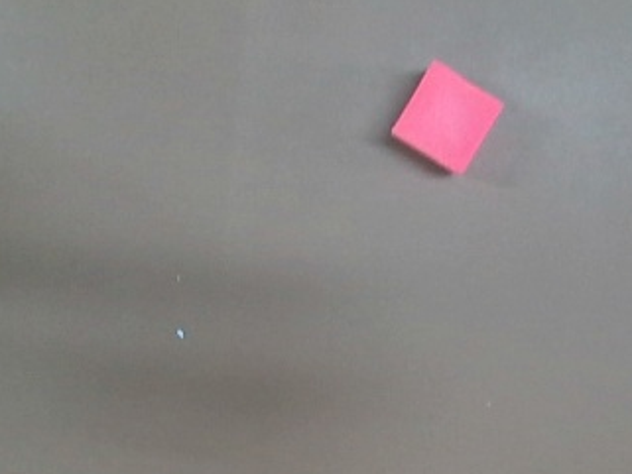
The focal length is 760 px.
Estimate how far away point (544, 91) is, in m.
0.60
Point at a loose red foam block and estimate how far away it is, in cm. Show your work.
Location: (445, 118)
Edge pixels: (407, 96), (483, 141)
Size in the image = sqrt((483 - 407)^2 + (141 - 96)^2) = 88 px
True size: about 6.4 cm
Distance from the camera = focal length * true size / size in the image = 760 * 6.4 / 88 = 55.3 cm
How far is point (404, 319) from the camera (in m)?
0.64
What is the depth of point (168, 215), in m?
0.62
